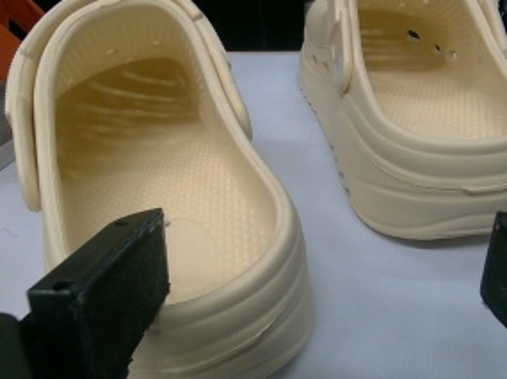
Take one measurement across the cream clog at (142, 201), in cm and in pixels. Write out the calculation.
Real span ~ 7.4 cm
Opposite edges: (47, 244), (255, 151)
Span in pixels = sqrt((255 - 47)**2 + (244 - 151)**2) = 228 px
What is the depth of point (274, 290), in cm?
11.0
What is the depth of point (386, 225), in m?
0.178
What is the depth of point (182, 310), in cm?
10.0
